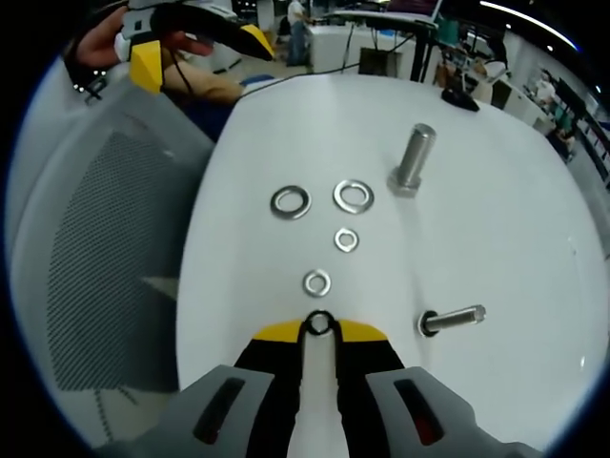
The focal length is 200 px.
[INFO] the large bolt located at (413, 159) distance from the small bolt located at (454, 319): 120 millimeters
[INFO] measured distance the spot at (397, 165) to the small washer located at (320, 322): 169 millimeters
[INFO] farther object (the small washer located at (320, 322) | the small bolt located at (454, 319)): the small washer
